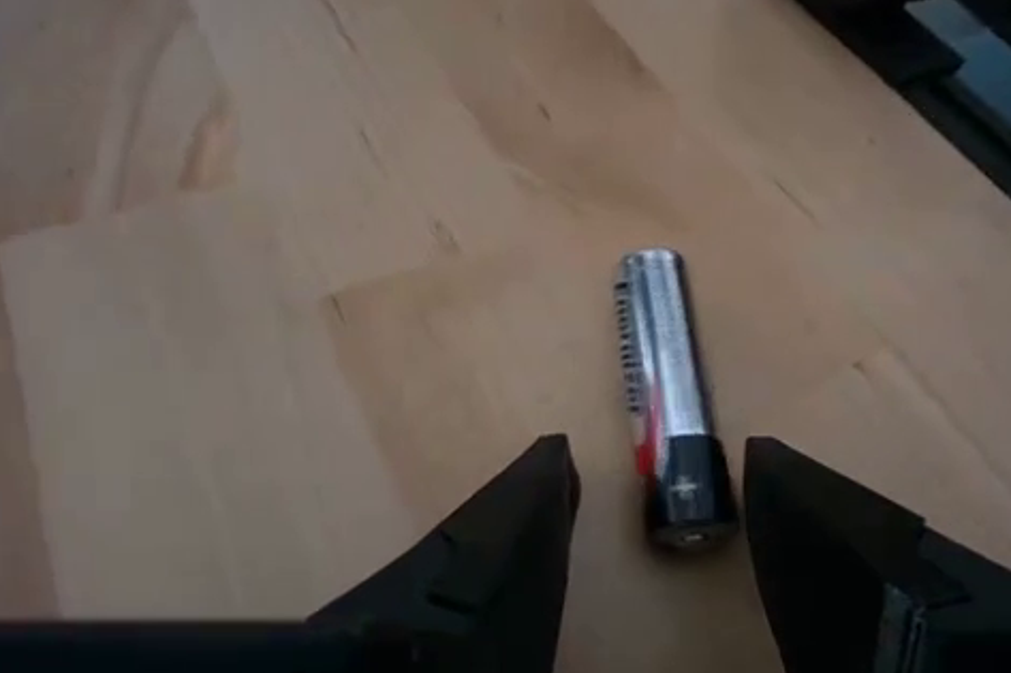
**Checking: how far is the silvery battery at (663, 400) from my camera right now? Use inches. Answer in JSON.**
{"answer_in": 4.3}

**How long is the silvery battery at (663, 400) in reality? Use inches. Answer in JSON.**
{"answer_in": 2.0}

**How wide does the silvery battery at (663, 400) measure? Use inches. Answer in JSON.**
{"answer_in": 0.5}

